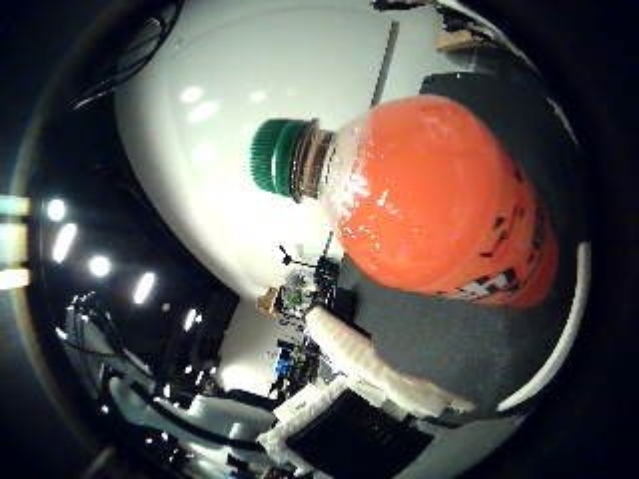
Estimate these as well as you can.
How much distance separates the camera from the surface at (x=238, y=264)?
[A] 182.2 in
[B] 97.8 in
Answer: B
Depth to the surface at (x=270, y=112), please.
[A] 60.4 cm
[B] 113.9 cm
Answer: A
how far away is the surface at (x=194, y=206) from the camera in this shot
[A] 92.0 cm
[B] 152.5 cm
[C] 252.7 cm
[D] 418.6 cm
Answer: B
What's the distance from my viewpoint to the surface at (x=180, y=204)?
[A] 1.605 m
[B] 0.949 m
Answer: A
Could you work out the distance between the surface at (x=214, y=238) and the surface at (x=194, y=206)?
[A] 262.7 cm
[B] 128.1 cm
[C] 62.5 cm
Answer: C
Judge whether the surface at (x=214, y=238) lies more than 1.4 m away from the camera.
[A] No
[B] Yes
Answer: B
